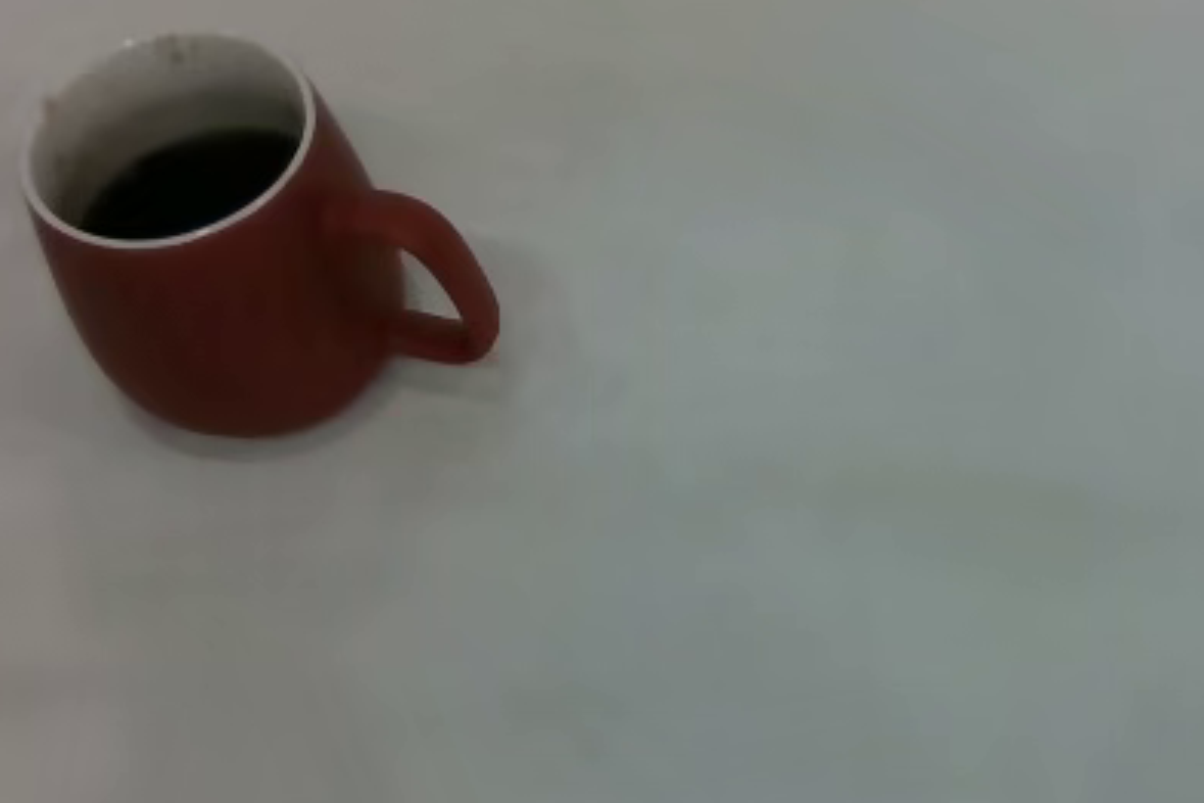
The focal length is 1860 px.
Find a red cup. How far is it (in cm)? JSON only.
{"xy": [222, 308], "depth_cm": 52.1}
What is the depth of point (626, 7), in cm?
66.8
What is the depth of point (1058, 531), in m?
0.562
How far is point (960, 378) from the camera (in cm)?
59.0
